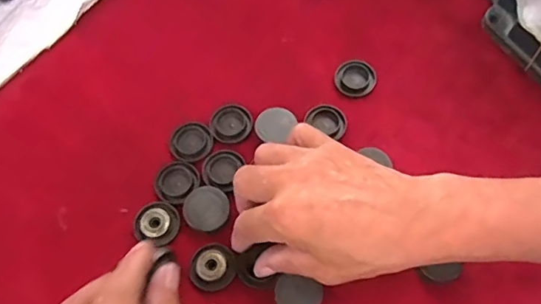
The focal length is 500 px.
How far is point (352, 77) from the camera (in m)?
0.41
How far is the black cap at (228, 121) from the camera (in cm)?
39.8
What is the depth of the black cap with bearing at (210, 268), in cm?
35.6
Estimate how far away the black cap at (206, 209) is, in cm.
36.8
